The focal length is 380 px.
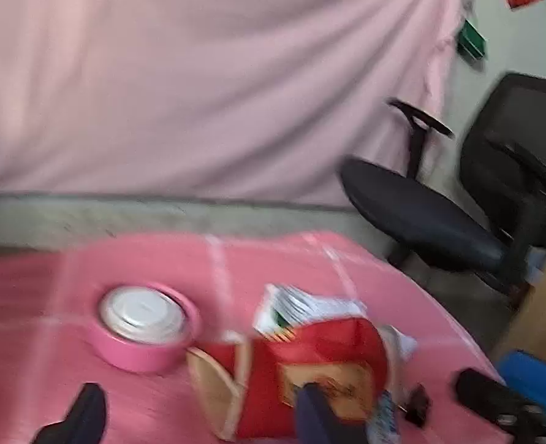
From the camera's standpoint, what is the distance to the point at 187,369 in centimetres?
17.3

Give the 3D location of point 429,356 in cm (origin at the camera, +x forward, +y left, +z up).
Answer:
(25.0, -12.0, -9.2)

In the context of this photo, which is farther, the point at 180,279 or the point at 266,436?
the point at 180,279

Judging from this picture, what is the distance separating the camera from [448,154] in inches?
51.72

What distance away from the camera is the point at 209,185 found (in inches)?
44.60

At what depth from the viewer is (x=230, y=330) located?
0.712 feet

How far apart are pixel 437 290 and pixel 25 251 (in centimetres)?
171.1

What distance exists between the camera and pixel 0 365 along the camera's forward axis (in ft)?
0.452

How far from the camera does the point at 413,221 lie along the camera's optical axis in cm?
68.3

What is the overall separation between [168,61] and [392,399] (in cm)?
100.5

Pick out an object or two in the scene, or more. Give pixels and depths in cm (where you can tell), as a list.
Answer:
- red-and-gold carton (309, 384)
- pink-rimmed white dish (144, 322): 17.1 cm

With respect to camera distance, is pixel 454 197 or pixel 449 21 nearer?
pixel 449 21

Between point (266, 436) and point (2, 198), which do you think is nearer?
point (266, 436)

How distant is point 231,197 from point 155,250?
91.0 cm

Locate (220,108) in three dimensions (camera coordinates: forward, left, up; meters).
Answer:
(1.051, 0.138, 0.332)

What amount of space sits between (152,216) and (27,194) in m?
0.416

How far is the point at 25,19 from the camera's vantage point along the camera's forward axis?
2.507 feet

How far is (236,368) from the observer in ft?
0.531
